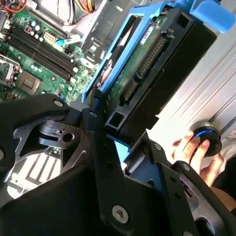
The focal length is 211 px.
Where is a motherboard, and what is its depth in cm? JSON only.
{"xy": [33, 59], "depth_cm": 39.8}
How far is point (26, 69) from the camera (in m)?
0.413
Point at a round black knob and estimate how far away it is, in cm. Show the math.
Location: (207, 138)
Opposite edges: (199, 121), (217, 153)
Apparent size = √((217 - 199)² + (153 - 121)²) = 37 px
Physical size ≈ 7.6 cm
Distance from the camera = focal length · physical size / apparent size = 211 · 7.6 / 37 = 43.3 cm
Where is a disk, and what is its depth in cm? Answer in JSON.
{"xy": [159, 69], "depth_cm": 10.6}
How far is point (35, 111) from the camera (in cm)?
9.5
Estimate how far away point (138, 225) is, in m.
0.073
